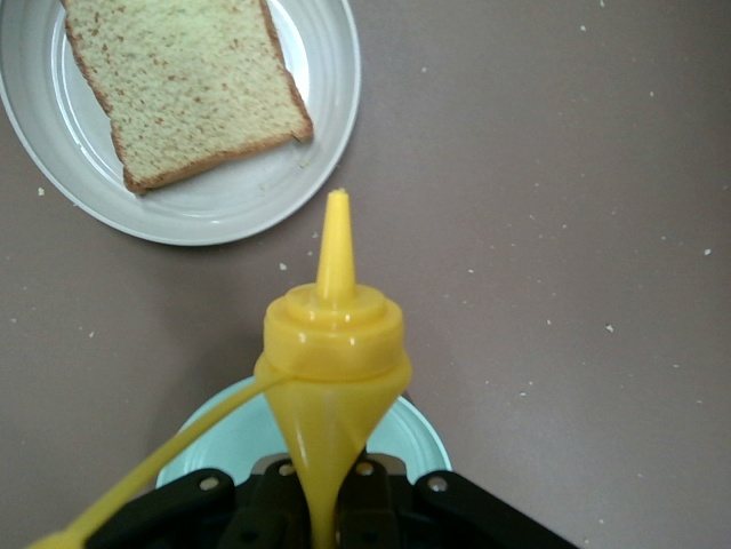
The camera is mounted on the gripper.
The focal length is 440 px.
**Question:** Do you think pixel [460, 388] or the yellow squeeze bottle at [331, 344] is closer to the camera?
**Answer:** yellow squeeze bottle at [331, 344]

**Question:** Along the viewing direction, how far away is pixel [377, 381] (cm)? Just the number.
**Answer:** 11.0

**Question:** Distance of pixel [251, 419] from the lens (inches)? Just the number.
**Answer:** 11.6

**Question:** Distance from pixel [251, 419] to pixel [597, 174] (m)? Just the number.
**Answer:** 0.287

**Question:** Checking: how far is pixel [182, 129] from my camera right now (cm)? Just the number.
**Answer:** 25.6

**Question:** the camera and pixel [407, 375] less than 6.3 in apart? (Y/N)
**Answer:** Y

